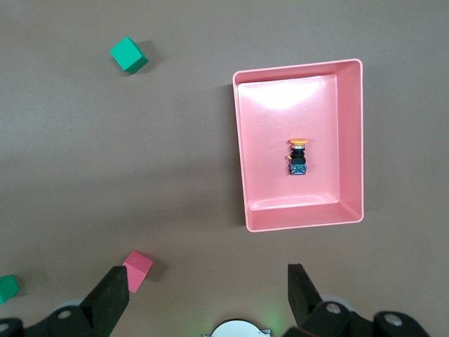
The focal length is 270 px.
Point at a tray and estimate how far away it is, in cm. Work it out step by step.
Pixel: (312, 102)
Opposite edges: (240, 151), (362, 140)
Size in the image = √((362 - 240)² + (151 - 140)²) = 122 px
Physical size ≈ 25.3 cm
Distance from the camera = focal length · physical size / size in the image = 270 · 25.3 / 122 = 56.0 cm
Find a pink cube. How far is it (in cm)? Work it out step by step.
Pixel: (137, 265)
Opposite edges: (122, 264), (144, 277)
Size in the image = √((144 - 122)² + (277 - 264)²) = 26 px
Physical size ≈ 5.9 cm
Distance from the camera = focal length · physical size / size in the image = 270 · 5.9 / 26 = 61.3 cm
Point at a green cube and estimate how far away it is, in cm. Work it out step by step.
Pixel: (127, 53)
Opposite edges: (118, 64), (138, 48)
Size in the image = √((138 - 118)² + (64 - 48)²) = 26 px
Physical size ≈ 5.4 cm
Distance from the camera = focal length · physical size / size in the image = 270 · 5.4 / 26 = 56.1 cm
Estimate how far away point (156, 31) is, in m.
0.584
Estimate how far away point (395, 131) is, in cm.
61.6
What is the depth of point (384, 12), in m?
0.566
